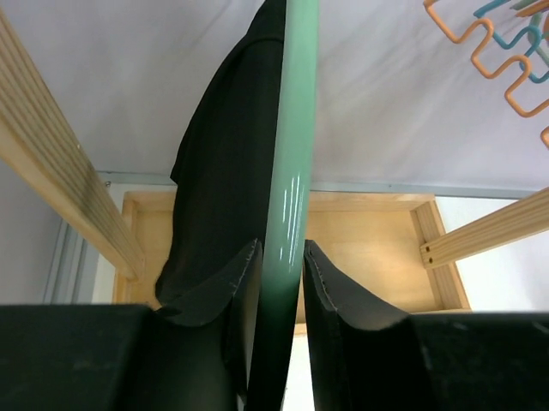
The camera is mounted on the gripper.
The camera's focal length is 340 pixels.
For this image, is the camera closer to the spot at pixel <285, 363> or not, when compared with the spot at pixel <432, 148>?
Answer:
Yes
What's the depth of the spot at pixel <127, 221> in this frame? Measure in centimeters. Number only.
Answer:
52.8
Compute the norm of the vector from the spot at pixel <331, 80> to the spot at pixel <376, 64>. Measure in centimeters. Number only.
Answer:
6.0
